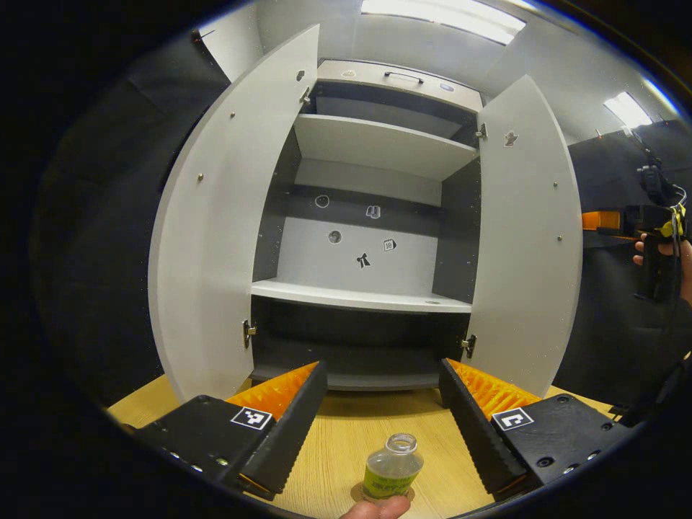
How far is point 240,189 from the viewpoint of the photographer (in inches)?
11.05

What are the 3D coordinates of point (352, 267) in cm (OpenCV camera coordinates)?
(1.9, 2.5, 65.9)

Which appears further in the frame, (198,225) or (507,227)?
(507,227)

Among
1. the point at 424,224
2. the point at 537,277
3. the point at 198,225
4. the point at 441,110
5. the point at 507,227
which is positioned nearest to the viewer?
the point at 198,225

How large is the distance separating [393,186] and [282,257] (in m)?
0.408

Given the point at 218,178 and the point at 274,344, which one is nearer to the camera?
the point at 218,178

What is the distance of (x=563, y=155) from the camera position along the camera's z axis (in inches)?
7.19

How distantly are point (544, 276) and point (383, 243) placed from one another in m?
0.466

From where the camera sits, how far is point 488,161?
0.391 m

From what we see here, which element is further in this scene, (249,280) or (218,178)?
(249,280)

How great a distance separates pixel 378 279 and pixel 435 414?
0.455 meters

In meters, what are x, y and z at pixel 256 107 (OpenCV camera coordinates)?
(-0.133, -0.227, 0.228)

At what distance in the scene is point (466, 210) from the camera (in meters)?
0.499

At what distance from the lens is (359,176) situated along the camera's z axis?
65.7cm

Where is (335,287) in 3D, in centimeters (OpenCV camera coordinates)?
(-3.1, 9.3, 65.9)

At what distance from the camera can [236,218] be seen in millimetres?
291

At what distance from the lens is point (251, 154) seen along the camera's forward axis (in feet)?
0.916

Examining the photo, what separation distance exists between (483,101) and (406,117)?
24.0 centimetres

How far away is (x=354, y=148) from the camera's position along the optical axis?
561 millimetres

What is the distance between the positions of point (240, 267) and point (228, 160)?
17.8cm

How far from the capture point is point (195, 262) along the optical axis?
20.3cm

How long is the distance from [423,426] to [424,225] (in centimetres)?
62.6

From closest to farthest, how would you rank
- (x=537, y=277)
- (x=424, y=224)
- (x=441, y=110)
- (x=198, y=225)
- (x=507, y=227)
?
(x=198, y=225), (x=537, y=277), (x=507, y=227), (x=441, y=110), (x=424, y=224)
